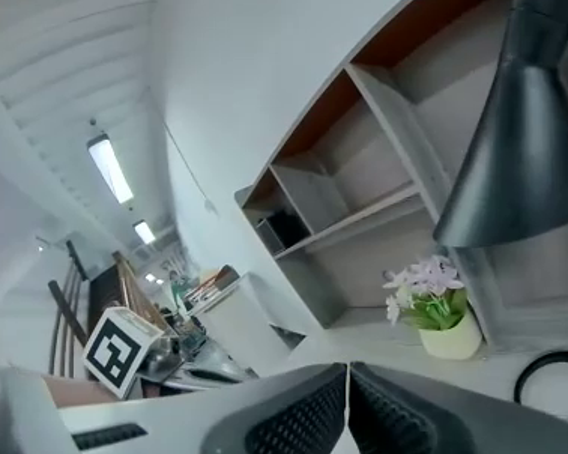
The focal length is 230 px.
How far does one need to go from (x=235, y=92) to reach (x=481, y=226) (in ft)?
3.108

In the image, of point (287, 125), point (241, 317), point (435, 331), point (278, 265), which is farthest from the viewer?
point (241, 317)

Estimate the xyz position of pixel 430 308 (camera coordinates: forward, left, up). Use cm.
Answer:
(35.0, -27.2, -15.5)

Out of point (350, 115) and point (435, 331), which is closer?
point (435, 331)

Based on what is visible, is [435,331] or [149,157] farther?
[149,157]

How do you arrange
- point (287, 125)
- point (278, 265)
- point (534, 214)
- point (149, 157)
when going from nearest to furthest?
point (534, 214) < point (287, 125) < point (278, 265) < point (149, 157)

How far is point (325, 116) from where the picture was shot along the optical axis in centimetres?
45.5

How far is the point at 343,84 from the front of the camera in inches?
13.81

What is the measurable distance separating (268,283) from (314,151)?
4.110 ft

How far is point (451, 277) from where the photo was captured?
0.312 metres

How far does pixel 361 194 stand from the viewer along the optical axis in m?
0.559

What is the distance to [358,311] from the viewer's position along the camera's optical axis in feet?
2.502

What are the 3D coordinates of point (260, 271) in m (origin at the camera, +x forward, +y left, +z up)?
(1.664, 0.174, -0.316)

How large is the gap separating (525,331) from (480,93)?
0.437m

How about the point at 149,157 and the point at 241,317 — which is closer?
the point at 241,317

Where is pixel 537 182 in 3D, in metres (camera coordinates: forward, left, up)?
(0.083, -0.147, 0.033)

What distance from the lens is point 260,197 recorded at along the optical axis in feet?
2.722

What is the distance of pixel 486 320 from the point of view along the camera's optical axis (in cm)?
26.9

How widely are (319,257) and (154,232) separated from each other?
4.751 meters

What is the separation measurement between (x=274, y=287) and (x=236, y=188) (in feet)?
2.485

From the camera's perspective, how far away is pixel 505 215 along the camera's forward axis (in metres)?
0.102

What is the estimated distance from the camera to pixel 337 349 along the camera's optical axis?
633 millimetres

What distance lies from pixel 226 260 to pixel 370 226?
2058 millimetres
